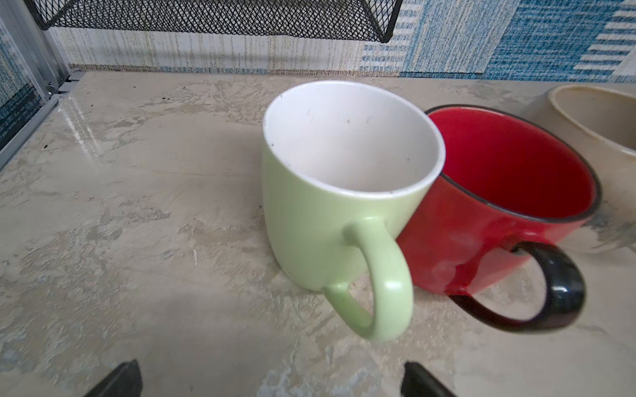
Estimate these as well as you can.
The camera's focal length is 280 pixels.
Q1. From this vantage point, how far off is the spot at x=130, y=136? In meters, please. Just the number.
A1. 0.252

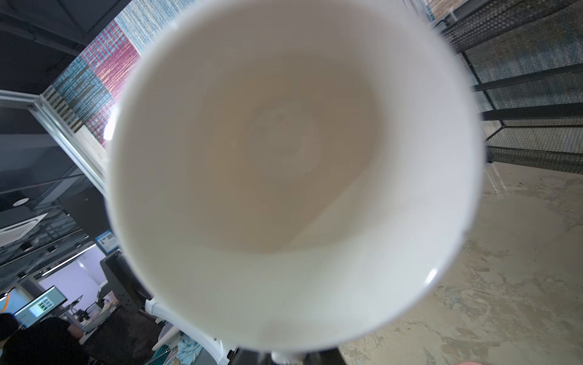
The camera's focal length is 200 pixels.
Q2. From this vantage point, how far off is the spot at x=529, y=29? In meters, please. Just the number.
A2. 0.392

